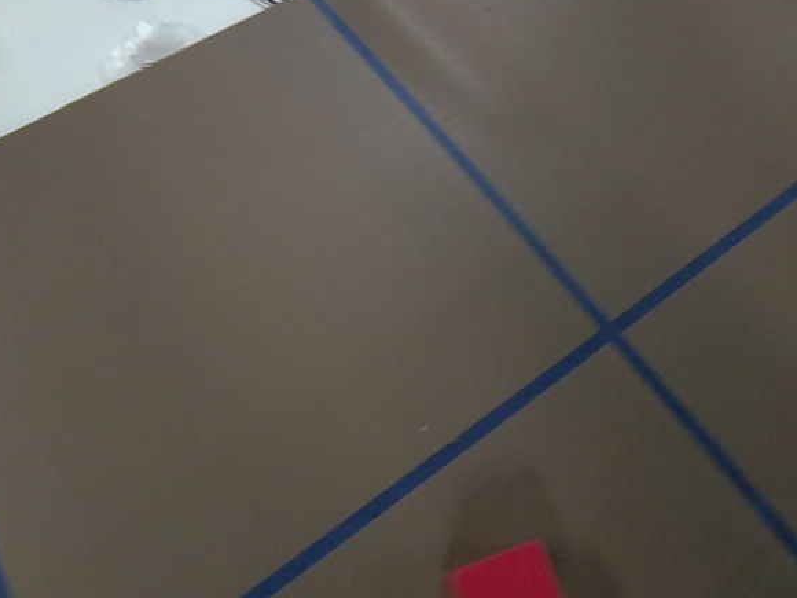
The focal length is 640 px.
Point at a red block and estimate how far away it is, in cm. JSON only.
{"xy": [518, 571], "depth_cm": 34.4}
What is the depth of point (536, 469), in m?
0.41
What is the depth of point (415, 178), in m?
0.50
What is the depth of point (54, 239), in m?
0.47
